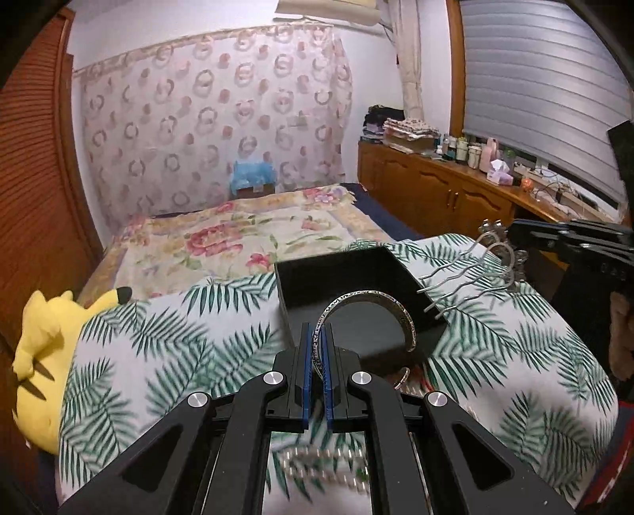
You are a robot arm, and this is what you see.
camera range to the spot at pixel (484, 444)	1.6 in
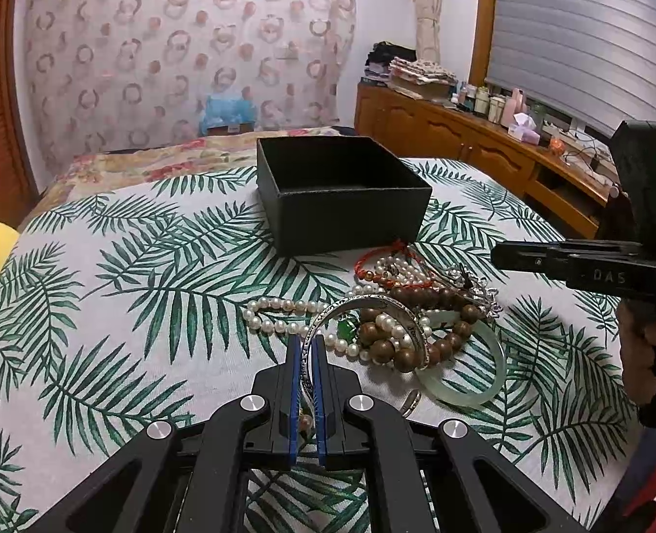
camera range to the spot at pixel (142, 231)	9.5 in
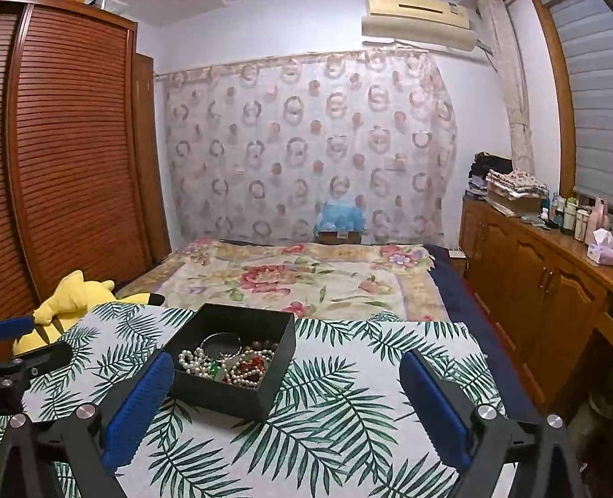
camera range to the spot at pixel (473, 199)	70.7 in
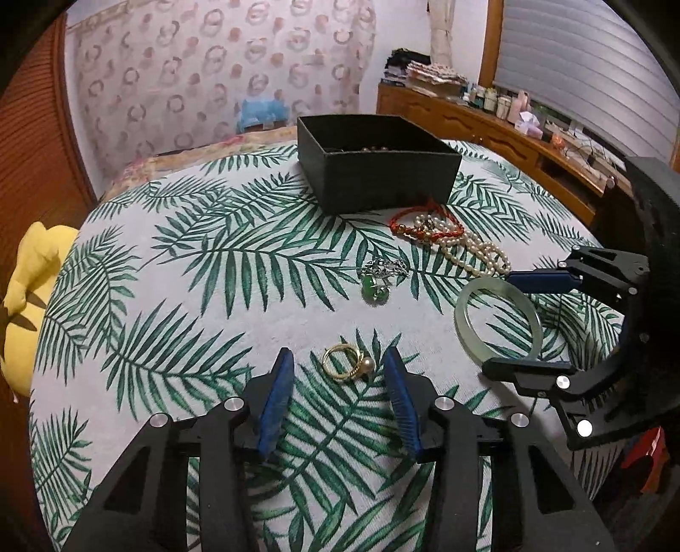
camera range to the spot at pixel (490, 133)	41.5 in
